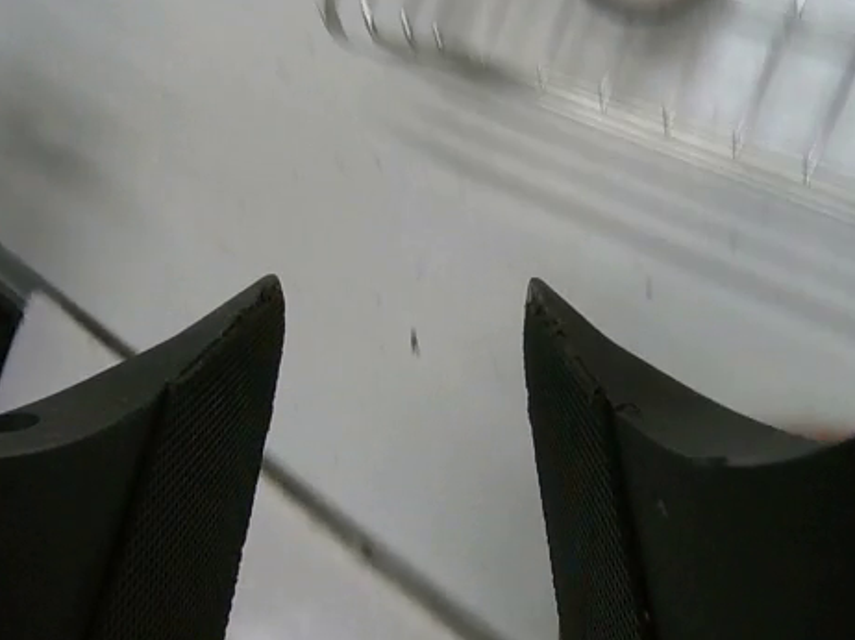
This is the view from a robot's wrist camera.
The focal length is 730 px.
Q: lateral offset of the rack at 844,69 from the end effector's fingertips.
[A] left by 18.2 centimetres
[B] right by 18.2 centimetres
B

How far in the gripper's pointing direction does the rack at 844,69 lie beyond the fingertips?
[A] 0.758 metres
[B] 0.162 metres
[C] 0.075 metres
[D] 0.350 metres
B

